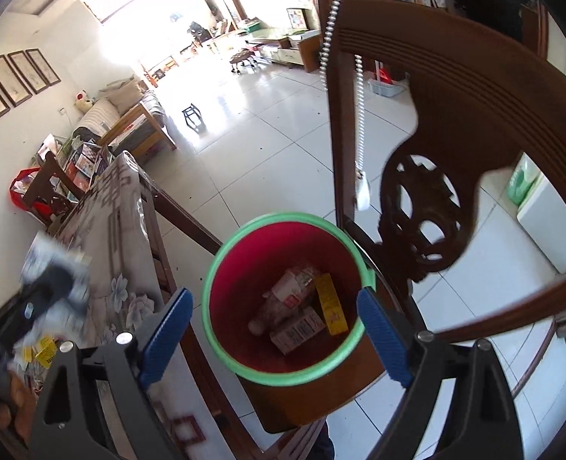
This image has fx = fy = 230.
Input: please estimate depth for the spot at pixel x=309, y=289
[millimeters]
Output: 462 mm.
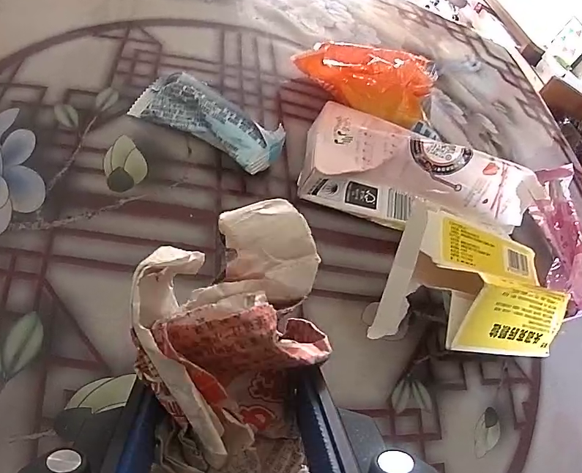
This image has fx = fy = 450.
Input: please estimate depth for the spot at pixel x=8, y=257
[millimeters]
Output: 184 mm.
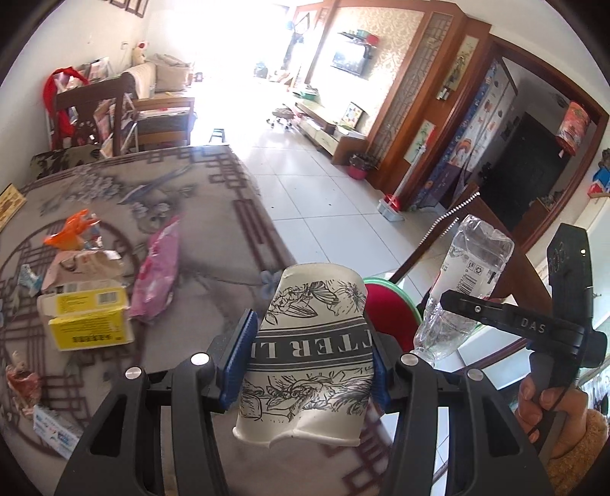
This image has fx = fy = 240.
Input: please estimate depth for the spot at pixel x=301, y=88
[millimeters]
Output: 3030 mm.
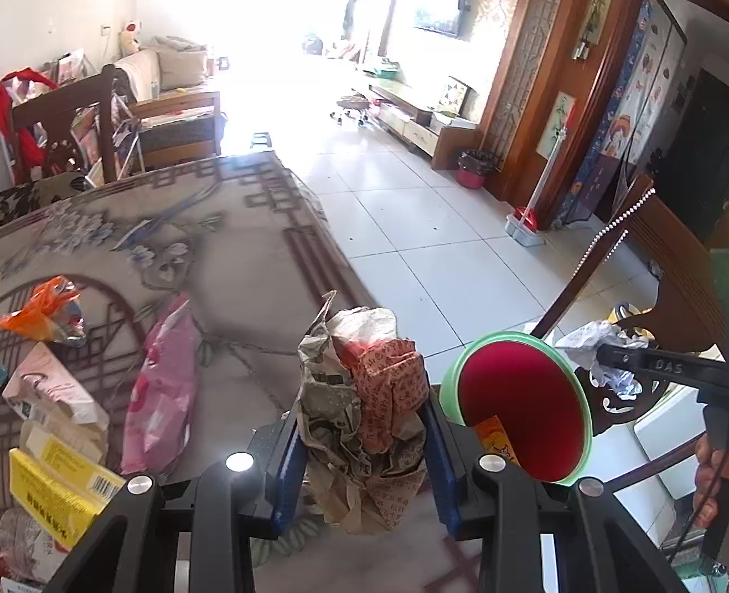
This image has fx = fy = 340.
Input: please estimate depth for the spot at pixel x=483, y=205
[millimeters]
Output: 2189 mm.
